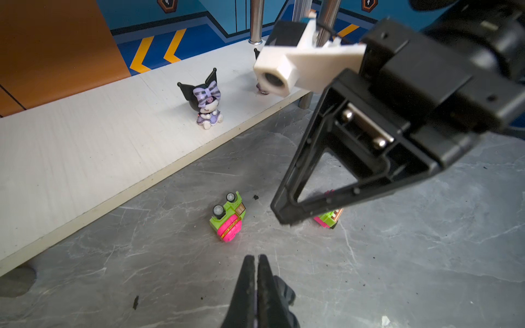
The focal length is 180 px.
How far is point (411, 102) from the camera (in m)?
0.087
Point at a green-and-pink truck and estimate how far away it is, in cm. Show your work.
Pixel: (227, 217)
Edge pixels: (215, 230), (243, 204)
Apparent size = sqrt((243 - 215)^2 + (230 - 204)^2) = 38 px
True size ≈ 4.3 cm
Distance = focal length * true size / apparent size = 180 * 4.3 / 38 = 20.4 cm
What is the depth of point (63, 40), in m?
0.347
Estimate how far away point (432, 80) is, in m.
0.079
